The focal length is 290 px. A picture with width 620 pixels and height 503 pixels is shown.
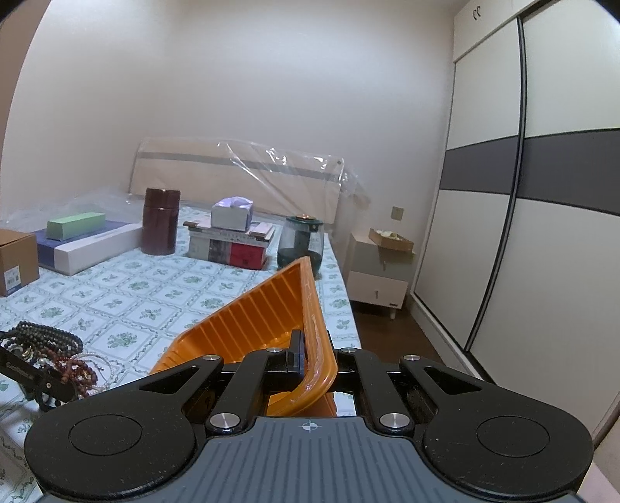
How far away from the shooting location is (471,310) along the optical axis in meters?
1.299

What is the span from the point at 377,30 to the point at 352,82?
559 mm

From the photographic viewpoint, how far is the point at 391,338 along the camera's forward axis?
161.9 centimetres

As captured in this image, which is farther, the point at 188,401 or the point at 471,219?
the point at 471,219

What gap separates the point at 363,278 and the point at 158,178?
1600 mm

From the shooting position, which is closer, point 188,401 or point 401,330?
point 188,401

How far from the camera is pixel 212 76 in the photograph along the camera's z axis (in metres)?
1.701

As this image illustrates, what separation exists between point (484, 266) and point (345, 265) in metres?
0.927

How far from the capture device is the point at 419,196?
193.8 centimetres

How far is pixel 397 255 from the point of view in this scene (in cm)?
172.7

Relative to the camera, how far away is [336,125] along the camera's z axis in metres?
1.811

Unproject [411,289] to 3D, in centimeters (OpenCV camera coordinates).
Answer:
(75.6, 16.2, 205.0)

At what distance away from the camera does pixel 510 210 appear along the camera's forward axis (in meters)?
1.064

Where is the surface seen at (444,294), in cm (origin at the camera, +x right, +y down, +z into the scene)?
(81.3, 16.1, 160.1)

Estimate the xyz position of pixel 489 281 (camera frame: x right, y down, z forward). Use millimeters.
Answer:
(850, 68, 1171)

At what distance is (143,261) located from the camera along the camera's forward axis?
2.168 feet

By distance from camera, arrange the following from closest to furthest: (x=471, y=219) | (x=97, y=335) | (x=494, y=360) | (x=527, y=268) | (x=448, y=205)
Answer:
(x=97, y=335), (x=527, y=268), (x=494, y=360), (x=471, y=219), (x=448, y=205)

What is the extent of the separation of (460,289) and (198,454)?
1625 mm

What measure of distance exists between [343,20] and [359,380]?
2.447 meters

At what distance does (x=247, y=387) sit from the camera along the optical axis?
0.237 ft

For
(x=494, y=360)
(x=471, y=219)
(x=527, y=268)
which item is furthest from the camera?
(x=471, y=219)

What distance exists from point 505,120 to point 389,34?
3.999 ft
